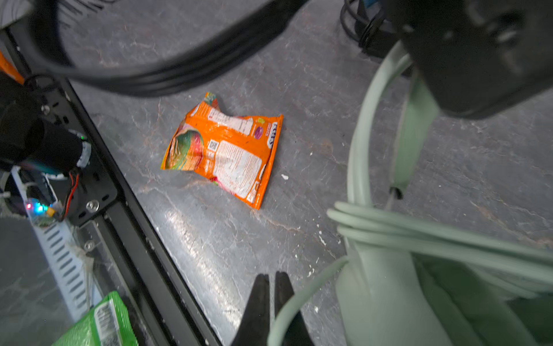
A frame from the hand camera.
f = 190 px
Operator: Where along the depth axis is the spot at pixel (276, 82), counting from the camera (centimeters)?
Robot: Close to 33.4cm.
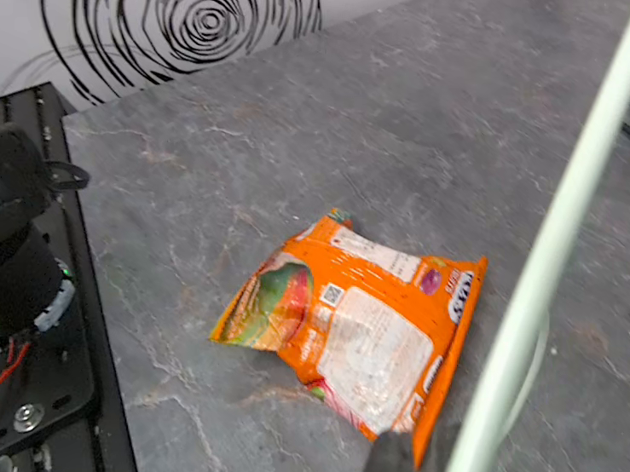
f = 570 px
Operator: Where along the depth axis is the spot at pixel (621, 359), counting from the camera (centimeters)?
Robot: Close to 35.1cm.
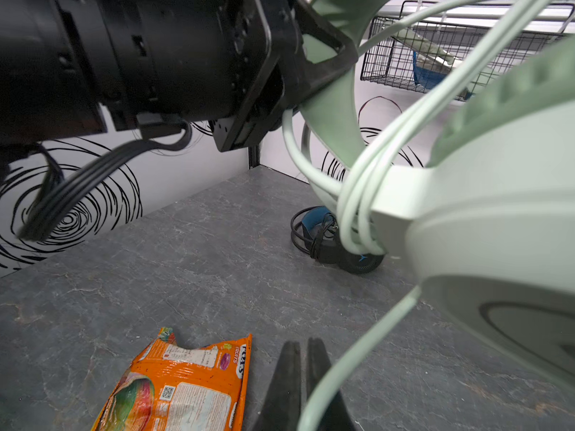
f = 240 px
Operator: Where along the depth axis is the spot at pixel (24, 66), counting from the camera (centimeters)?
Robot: Close to 7.9cm.
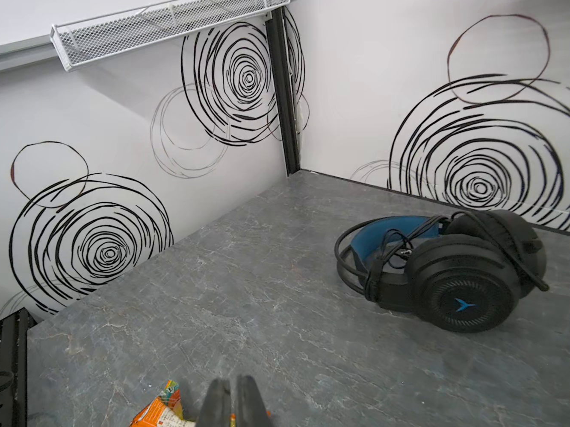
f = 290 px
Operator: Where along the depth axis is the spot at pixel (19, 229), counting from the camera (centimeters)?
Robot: Close to 44.5cm.
